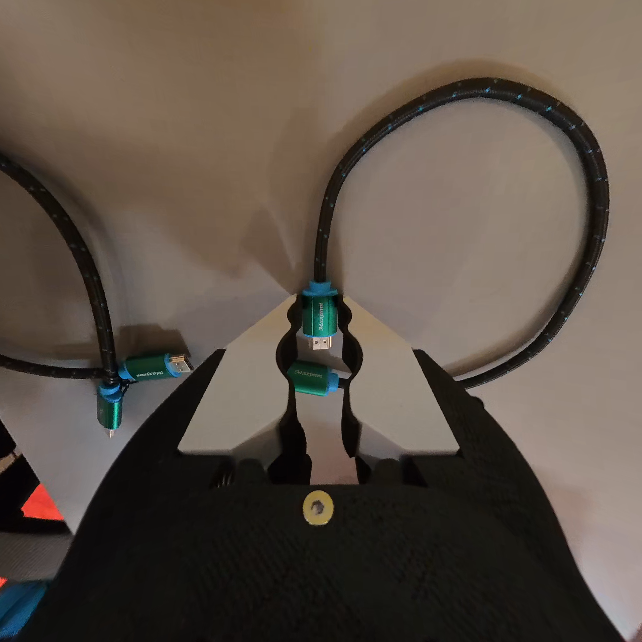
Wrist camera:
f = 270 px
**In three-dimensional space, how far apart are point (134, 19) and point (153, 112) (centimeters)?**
3.1 cm.

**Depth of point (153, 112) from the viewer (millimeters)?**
122 mm.

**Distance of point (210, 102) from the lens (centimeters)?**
12.0 cm.

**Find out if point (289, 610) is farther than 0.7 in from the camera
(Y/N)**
Y.

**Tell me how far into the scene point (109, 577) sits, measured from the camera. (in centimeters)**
4.2 cm.

